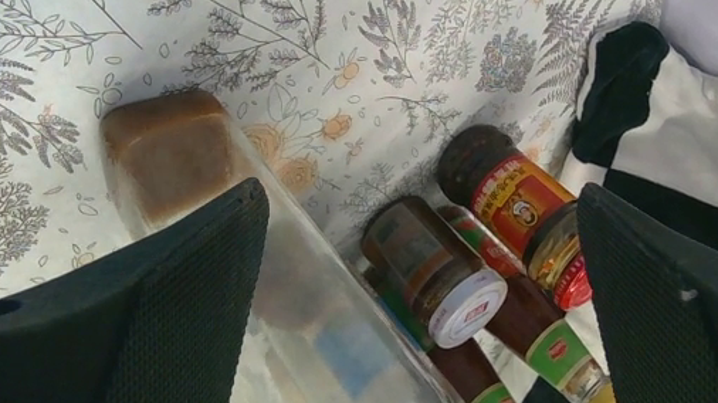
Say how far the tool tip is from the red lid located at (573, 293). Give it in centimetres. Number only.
27.4

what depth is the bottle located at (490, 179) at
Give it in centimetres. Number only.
42.7

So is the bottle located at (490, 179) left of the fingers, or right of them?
right

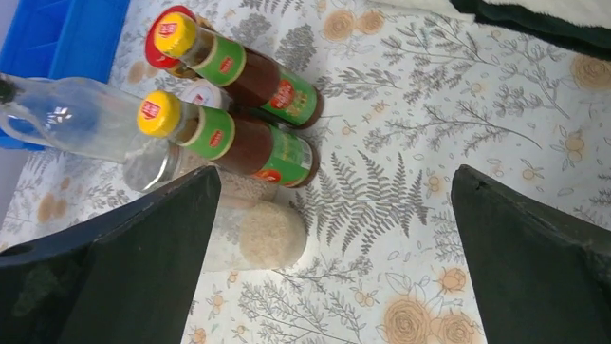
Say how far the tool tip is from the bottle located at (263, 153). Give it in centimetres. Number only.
21.7

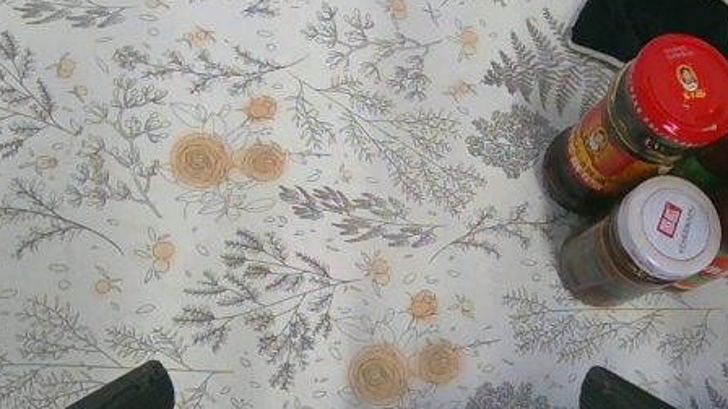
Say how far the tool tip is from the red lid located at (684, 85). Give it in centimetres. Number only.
31.2

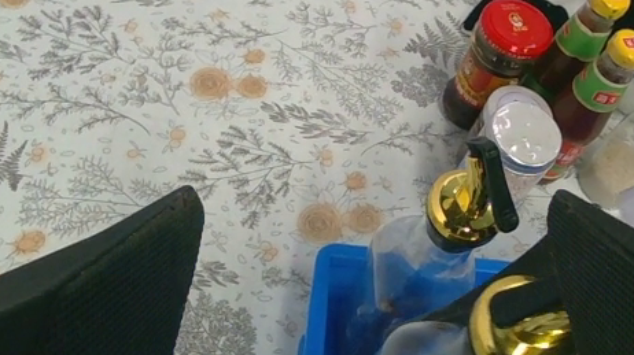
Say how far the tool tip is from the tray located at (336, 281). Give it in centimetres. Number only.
30.1

